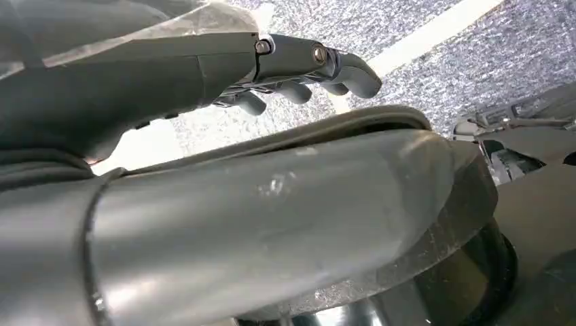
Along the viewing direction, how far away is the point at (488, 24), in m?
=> 0.508 m
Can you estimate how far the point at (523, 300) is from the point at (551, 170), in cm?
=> 13.2 cm
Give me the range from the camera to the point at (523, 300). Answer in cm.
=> 7.9 cm
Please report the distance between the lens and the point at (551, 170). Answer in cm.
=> 17.0 cm
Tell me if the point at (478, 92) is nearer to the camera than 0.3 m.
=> no
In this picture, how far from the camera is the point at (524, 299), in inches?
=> 3.1 in
